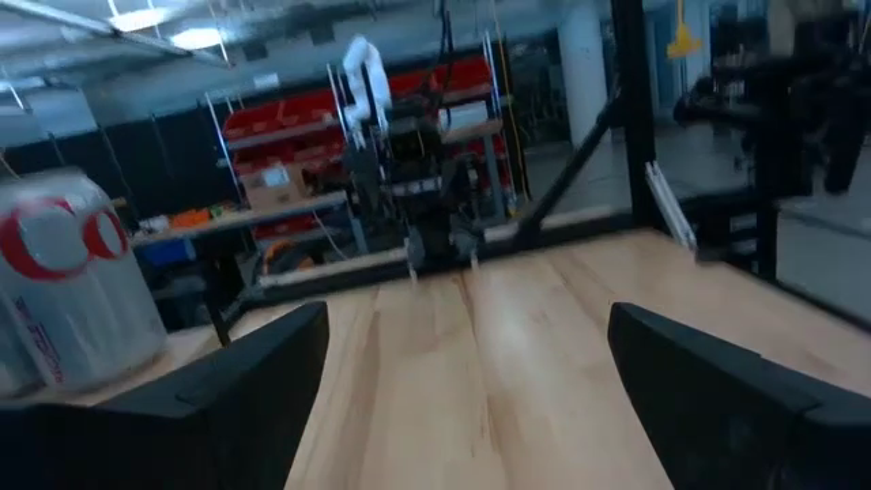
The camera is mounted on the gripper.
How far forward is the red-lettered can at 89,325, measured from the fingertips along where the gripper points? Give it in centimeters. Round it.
About 12 cm.
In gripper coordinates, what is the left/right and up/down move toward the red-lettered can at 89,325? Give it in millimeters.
Move 209 mm to the left and 70 mm down.
